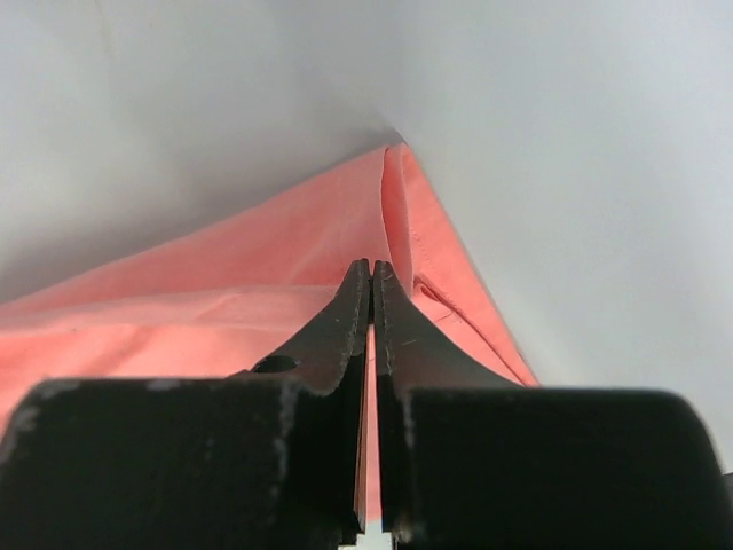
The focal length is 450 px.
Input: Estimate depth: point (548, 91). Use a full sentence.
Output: Point (548, 91) appears at a camera distance of 20.0 centimetres.
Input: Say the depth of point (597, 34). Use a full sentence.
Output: Seen from the camera, point (597, 34) lies at a depth of 19.0 centimetres.
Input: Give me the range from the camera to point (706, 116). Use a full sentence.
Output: Point (706, 116) lies at roughly 19.7 centimetres from the camera.
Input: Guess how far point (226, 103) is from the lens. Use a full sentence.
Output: From the lens, point (226, 103) is about 21.3 centimetres away.
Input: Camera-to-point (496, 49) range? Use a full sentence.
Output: In camera coordinates, point (496, 49) has a depth of 19.6 centimetres.
